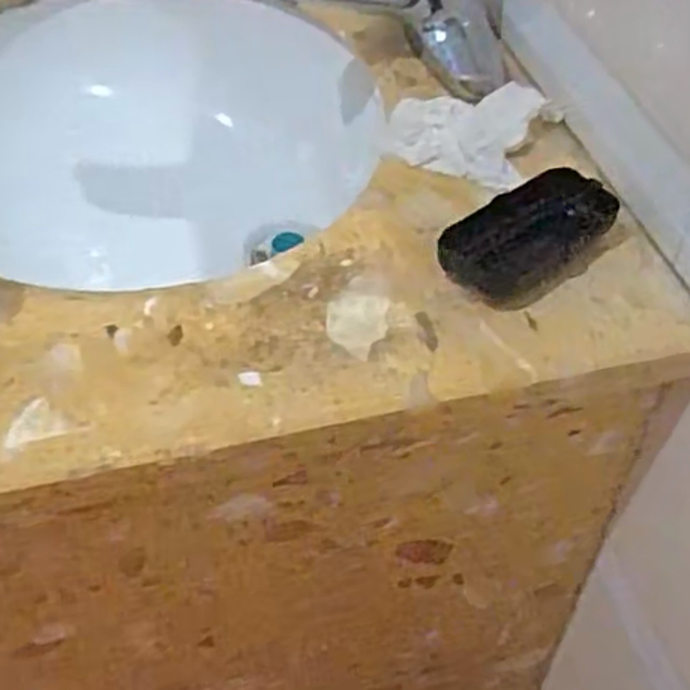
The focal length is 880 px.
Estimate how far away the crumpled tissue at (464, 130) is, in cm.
57.0
